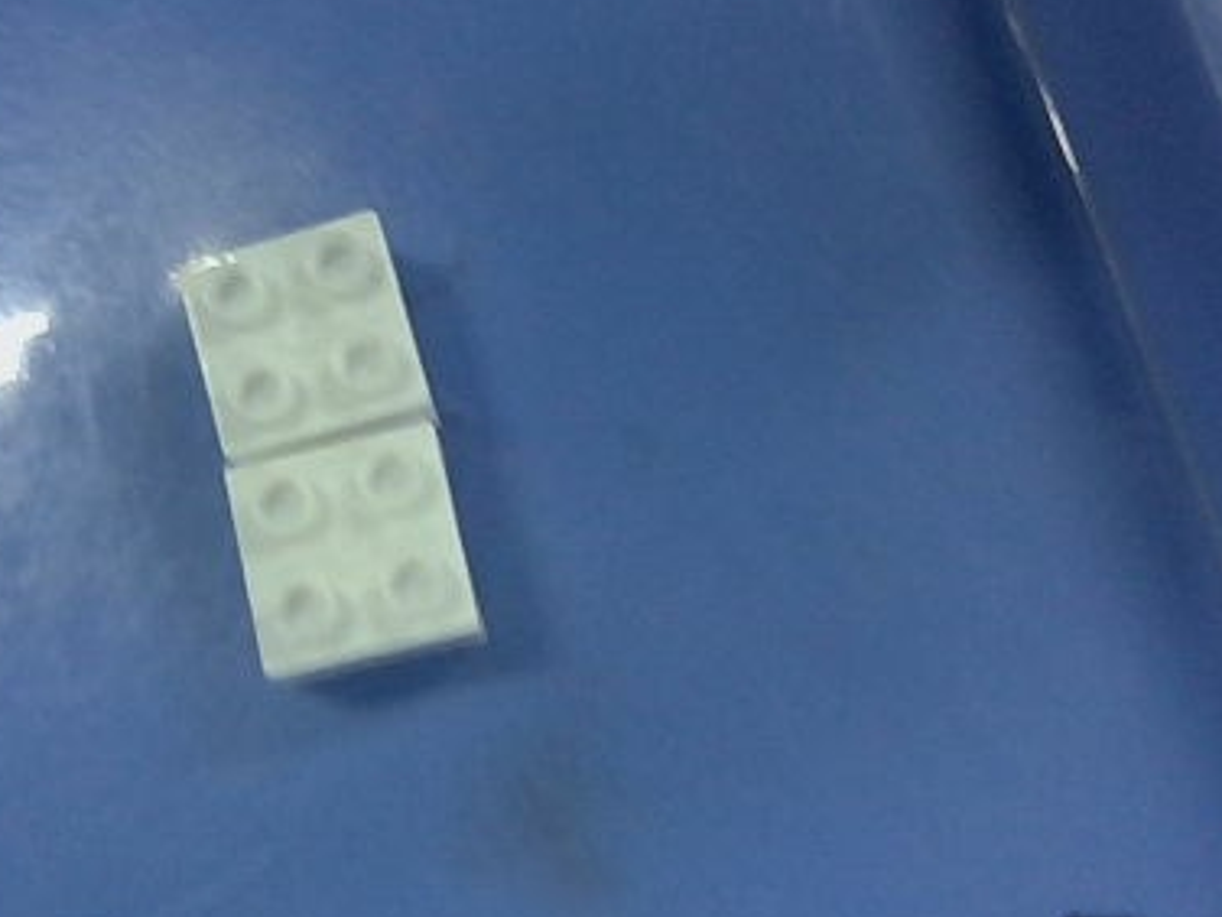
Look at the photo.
Input: How far is the blue tray from me, looking through this camera (centimeters)? Roughly is fine. Number only.
Output: 23
Input: To grasp the block at pixel (352, 554), what opening width is needed (centimeters)? Roughly is fine. Number only.
Output: 3
Input: Distance of the blue tray at pixel (979, 528) relative to the block at pixel (352, 554) (centimeters)? Roughly is fine. Number only.
Output: 10
